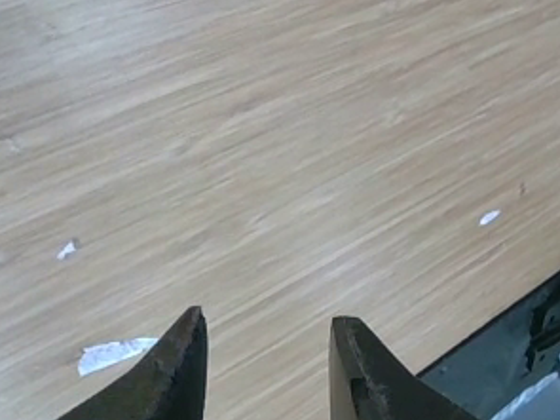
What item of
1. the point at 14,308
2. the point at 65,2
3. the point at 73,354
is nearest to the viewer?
the point at 65,2

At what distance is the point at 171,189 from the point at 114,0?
6.9 centimetres

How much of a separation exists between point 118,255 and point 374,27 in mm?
128

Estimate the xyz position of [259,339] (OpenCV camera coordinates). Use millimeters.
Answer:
(-9, 57, 328)

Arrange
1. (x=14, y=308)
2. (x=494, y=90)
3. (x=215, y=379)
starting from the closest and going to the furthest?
1. (x=14, y=308)
2. (x=215, y=379)
3. (x=494, y=90)

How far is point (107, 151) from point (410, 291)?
0.214 meters

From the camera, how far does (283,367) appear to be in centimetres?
35.1

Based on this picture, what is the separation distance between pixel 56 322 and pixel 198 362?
14.2 cm

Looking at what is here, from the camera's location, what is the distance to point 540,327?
523 mm

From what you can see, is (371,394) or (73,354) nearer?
(371,394)

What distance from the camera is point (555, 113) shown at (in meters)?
0.407

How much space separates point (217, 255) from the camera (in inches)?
11.26

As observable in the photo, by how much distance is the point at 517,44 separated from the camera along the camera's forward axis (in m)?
0.352

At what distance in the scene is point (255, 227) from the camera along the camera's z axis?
0.959ft

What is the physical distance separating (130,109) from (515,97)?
21.9 cm

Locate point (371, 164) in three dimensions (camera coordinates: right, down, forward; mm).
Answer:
(39, -19, 321)

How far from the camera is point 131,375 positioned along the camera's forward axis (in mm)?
106

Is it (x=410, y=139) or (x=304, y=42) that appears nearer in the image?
(x=304, y=42)

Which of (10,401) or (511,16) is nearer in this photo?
(10,401)

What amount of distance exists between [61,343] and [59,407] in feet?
0.097

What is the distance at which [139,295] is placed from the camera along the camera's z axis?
0.269 metres

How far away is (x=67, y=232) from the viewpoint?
0.776 ft

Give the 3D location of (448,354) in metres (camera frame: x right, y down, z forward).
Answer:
(0.106, 0.090, 0.463)
